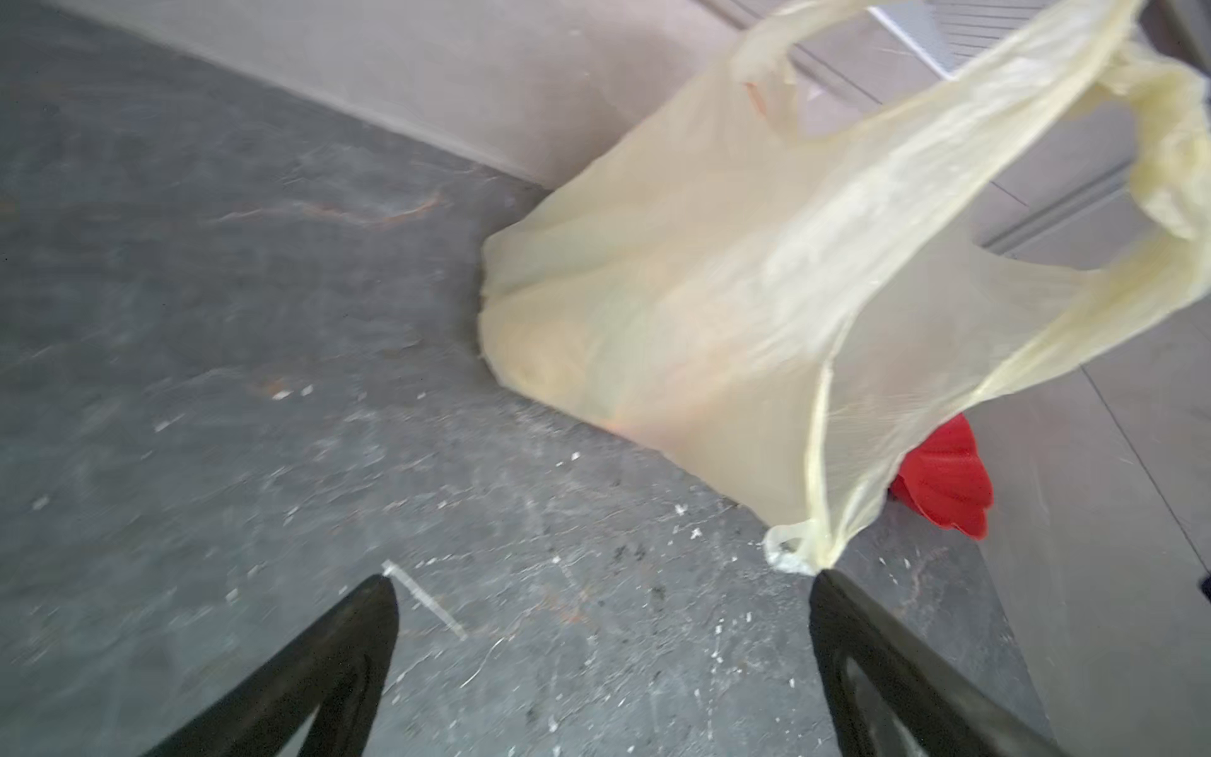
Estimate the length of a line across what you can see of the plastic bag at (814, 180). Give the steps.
Actual size: about 19.7 cm
Edges: (724, 57), (977, 402)
Apparent size = sqrt((977 - 724)^2 + (402 - 57)^2) = 428 px
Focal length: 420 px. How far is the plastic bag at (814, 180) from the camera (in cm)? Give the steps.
Distance from the camera = focal length * actual size / apparent size = 420 * 19.7 / 428 = 19.3 cm
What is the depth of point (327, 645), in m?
0.070
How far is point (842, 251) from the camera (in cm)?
18.0
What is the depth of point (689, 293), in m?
0.221
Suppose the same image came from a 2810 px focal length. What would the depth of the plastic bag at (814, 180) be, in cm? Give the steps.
Distance from the camera = focal length * actual size / apparent size = 2810 * 19.7 / 428 = 129.3 cm
